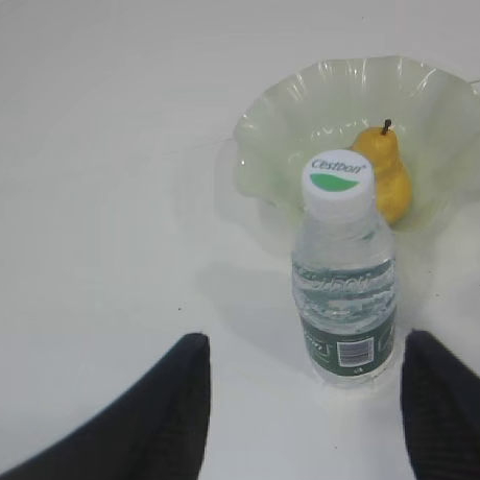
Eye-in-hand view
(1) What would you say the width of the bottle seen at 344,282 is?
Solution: ~5.3 cm.
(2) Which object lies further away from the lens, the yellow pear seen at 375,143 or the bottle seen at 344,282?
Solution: The yellow pear.
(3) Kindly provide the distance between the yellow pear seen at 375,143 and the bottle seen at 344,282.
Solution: ~15.1 cm.
